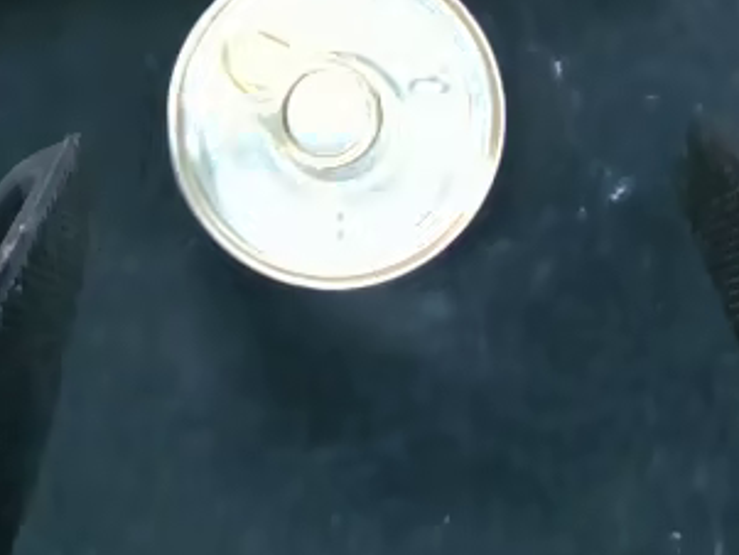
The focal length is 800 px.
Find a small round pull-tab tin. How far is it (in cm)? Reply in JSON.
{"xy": [332, 94], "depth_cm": 15.3}
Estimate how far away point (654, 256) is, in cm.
20.4
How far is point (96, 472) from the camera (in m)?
0.194
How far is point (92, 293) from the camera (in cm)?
18.9
